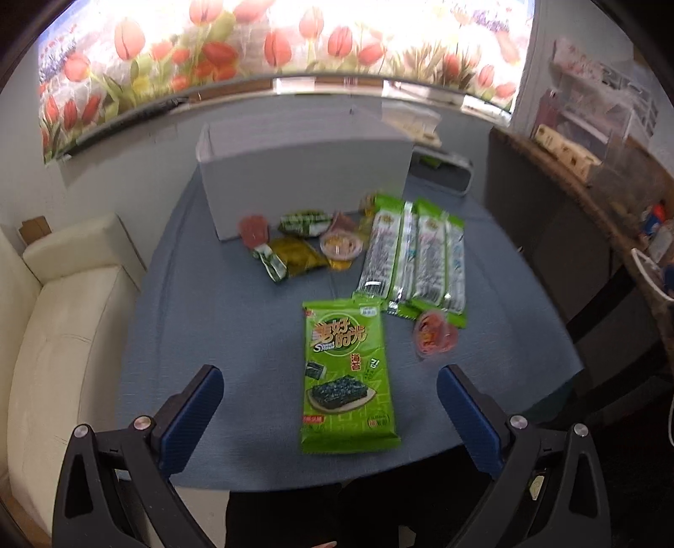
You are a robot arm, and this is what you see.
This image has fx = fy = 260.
**Question:** Less than 29 centimetres between the lens and point (222, 139)? Reply YES or NO.
**Answer:** NO

**Question:** Tell me the distance between point (394, 433) and point (281, 204).
**Answer:** 29.1 centimetres

**Question:** How far back from the lens is point (357, 121)?
**Answer:** 42.5 centimetres

